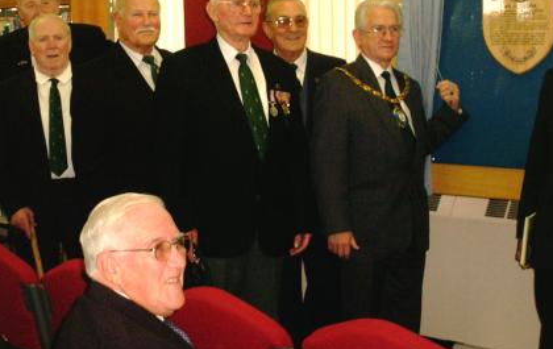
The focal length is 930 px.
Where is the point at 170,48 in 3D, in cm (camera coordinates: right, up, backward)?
(-85, 102, -749)

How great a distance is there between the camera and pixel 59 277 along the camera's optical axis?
297 centimetres

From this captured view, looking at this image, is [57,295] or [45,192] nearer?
[57,295]

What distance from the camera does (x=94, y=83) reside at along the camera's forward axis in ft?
14.0

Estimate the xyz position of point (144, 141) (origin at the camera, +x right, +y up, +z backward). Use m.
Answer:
(-0.62, 0.15, -4.34)

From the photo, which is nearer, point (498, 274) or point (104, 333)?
point (104, 333)

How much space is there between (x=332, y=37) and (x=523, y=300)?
2406 mm

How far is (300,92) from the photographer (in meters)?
4.09

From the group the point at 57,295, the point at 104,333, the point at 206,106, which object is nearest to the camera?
the point at 104,333

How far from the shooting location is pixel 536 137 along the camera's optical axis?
3599 millimetres

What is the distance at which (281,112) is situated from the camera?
3.71 meters

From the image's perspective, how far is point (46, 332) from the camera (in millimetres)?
3120

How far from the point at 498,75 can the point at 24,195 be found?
90.6 inches

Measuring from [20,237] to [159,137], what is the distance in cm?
123

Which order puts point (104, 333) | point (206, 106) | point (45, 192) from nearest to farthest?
point (104, 333), point (206, 106), point (45, 192)

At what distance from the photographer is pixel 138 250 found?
2.12 m

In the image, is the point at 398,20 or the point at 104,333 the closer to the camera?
the point at 104,333

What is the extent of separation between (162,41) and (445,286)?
3721mm

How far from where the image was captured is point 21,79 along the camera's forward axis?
14.2ft

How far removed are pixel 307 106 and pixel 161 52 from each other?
0.87 m

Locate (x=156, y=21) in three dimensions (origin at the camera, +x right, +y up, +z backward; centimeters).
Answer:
(-58, 74, -450)

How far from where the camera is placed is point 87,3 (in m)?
7.07

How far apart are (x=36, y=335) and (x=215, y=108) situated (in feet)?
3.56
